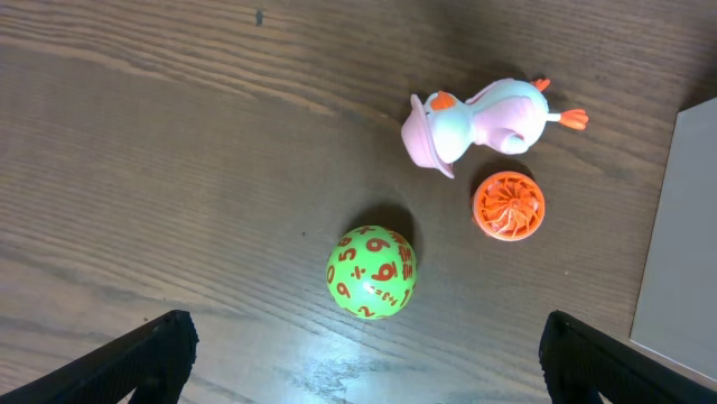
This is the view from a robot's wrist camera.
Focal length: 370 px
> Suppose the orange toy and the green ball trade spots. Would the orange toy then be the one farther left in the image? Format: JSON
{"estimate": "yes"}
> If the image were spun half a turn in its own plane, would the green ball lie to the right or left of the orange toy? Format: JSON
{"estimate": "right"}
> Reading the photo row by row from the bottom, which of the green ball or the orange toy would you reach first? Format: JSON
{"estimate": "the green ball"}
